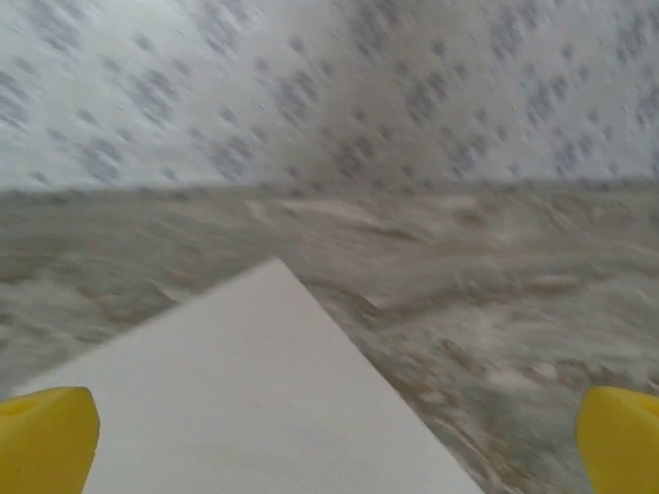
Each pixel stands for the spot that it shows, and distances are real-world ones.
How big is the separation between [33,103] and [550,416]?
462mm

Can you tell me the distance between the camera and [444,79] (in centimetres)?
41.3

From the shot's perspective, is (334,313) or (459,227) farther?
(459,227)

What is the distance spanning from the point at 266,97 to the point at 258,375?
0.227 m

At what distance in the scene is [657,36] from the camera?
1.332ft

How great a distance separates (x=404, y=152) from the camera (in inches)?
18.36

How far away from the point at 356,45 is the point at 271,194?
6.32 inches

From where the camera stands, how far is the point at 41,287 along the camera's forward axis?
1.235 ft

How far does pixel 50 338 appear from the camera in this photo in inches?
13.72

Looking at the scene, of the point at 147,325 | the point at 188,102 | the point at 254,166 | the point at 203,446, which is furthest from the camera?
the point at 254,166

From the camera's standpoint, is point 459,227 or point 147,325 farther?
point 459,227

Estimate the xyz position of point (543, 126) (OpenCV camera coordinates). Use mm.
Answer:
(208, -117, 464)

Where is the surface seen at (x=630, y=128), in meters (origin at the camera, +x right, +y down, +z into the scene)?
(0.303, -0.120, 0.478)

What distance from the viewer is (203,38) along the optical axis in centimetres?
36.2

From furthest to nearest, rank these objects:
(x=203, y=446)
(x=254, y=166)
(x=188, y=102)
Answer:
(x=254, y=166), (x=188, y=102), (x=203, y=446)

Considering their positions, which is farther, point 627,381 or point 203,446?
point 627,381

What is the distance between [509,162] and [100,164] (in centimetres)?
39.9

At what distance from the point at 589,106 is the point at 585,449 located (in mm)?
447

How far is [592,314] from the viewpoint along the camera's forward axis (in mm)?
403

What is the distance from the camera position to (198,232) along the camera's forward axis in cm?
42.7

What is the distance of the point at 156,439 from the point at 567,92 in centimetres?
44.4

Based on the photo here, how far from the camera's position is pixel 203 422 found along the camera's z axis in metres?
0.318

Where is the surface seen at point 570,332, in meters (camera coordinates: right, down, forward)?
(0.194, 0.069, 0.389)
